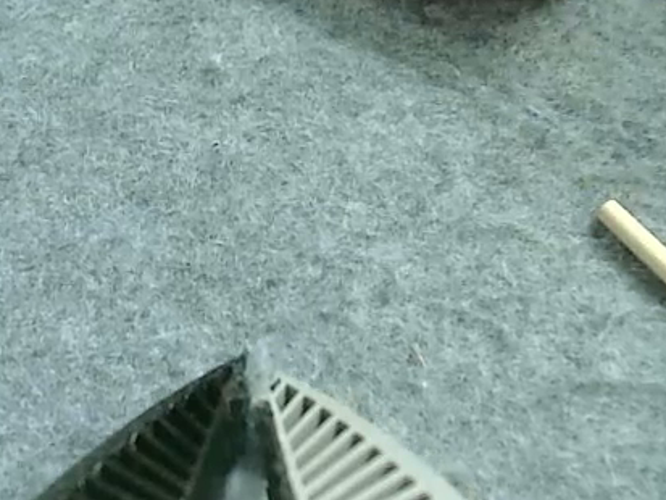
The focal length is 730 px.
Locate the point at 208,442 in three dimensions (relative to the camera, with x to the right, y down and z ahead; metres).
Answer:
(-0.019, 0.030, 0.113)

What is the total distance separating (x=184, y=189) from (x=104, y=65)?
0.164 feet

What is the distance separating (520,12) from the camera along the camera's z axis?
0.210 meters

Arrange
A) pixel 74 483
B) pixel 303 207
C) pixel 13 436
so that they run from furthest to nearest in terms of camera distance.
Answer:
pixel 303 207 → pixel 13 436 → pixel 74 483

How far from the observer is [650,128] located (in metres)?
0.193

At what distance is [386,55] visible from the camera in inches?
8.11

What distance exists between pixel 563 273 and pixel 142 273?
10.3cm

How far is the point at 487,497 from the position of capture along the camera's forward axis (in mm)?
157

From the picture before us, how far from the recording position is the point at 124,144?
19.7 centimetres

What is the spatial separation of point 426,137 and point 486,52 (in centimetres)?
3.2

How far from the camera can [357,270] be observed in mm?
180

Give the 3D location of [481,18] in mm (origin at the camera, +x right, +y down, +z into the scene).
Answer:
(41, -65, 210)

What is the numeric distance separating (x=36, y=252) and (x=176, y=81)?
0.062m

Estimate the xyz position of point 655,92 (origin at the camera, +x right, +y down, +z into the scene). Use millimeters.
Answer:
(84, -41, 197)

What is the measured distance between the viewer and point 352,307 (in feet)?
0.577

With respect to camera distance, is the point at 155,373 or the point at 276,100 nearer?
the point at 155,373

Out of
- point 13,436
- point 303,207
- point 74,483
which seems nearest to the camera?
point 74,483

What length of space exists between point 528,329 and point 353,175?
5.8 centimetres

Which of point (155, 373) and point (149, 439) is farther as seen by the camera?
point (155, 373)

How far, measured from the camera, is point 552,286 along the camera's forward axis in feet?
0.579

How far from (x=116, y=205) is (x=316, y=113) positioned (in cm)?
5.9

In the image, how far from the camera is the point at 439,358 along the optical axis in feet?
0.558
